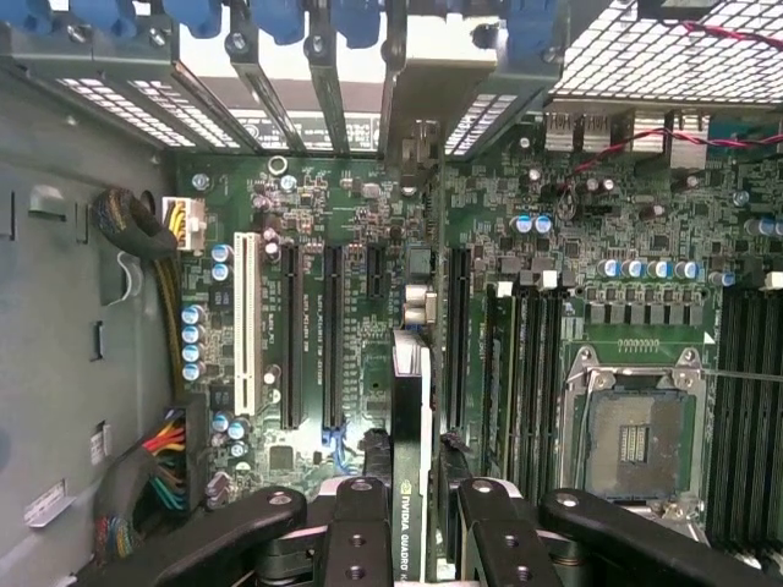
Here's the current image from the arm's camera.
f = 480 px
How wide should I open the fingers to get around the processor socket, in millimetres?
77

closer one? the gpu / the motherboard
gpu

